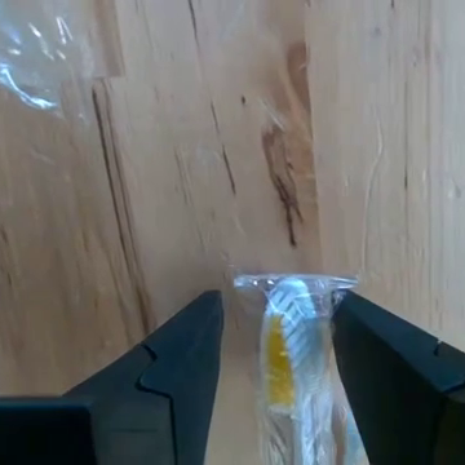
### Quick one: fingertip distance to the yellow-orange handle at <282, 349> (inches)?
0.5

